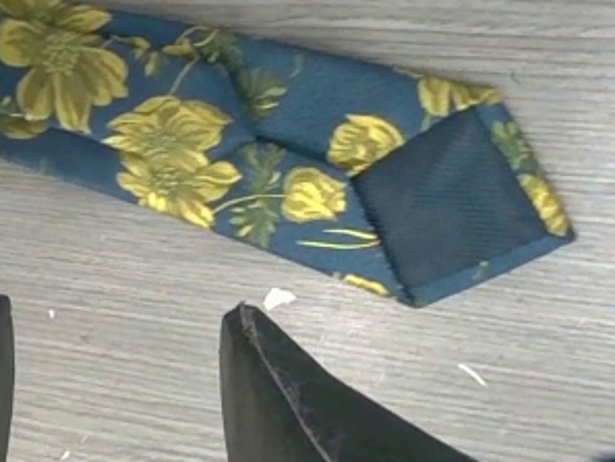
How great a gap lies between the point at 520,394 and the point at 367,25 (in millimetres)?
124

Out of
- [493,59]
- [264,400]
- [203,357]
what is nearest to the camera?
[264,400]

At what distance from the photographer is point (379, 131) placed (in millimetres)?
276

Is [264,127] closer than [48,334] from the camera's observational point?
Yes

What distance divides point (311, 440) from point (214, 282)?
0.22 m

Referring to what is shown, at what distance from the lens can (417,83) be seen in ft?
0.90

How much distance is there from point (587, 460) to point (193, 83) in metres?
0.17

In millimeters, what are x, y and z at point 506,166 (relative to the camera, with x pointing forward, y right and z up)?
(276, 56, 19)

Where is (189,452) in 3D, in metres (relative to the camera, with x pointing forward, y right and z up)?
(0.320, -0.043, -0.079)

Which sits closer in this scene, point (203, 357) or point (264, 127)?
point (264, 127)

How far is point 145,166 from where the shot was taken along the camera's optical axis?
28.4cm

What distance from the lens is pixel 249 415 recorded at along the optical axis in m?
0.11

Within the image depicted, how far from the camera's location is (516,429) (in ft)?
0.99

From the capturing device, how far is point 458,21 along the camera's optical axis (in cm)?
27.3

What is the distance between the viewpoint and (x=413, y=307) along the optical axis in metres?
0.30

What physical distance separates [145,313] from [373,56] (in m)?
0.12

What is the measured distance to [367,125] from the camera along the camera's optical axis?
0.905 ft

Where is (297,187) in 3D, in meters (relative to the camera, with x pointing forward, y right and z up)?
(0.282, -0.004, 0.013)

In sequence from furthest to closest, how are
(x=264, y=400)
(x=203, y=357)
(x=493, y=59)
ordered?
(x=203, y=357) > (x=493, y=59) > (x=264, y=400)

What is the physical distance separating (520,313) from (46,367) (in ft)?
0.54

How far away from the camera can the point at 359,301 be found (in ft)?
0.98

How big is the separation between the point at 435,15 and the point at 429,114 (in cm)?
2.9
